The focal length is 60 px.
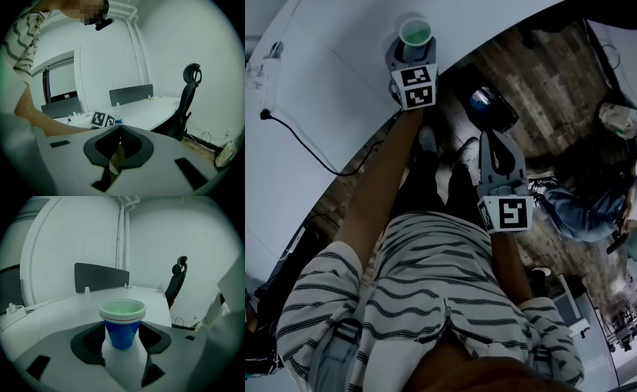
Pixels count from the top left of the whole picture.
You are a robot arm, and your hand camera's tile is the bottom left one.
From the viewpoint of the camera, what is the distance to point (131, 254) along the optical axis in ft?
3.305

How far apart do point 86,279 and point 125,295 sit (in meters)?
0.351

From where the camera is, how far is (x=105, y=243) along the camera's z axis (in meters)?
0.600

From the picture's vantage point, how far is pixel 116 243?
75.3cm

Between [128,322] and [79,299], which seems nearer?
[128,322]

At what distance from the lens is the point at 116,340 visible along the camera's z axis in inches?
3.03

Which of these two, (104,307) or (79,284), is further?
(79,284)

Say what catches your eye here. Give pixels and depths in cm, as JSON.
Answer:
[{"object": "paper cups", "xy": [122, 311], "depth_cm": 10.1}]

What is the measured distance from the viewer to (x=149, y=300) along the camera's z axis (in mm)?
371

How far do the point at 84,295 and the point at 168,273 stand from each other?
3.866 feet

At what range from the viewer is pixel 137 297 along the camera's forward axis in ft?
1.431

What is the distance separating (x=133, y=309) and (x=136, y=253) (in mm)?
1188

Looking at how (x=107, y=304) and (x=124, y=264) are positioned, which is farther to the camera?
(x=124, y=264)

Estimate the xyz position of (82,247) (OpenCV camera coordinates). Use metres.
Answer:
(-0.393, -0.457, 0.411)

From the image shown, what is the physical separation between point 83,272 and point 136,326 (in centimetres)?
51.5

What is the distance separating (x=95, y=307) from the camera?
0.249 metres

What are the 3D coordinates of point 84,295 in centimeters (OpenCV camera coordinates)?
(-29.5, 1.4, 39.9)

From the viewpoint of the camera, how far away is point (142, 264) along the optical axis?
95.6cm
